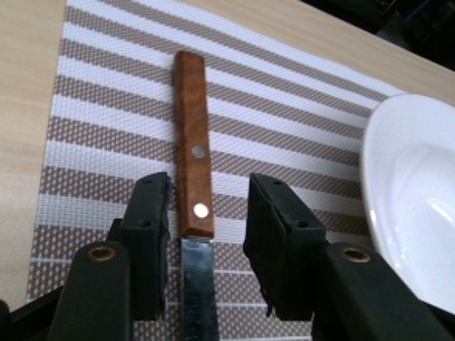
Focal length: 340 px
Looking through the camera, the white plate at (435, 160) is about 20 centimeters away.
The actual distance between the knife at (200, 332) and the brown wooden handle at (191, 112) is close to 9 centimeters.
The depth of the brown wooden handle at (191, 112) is 15 centimeters.
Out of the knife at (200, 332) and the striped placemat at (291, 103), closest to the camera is the knife.
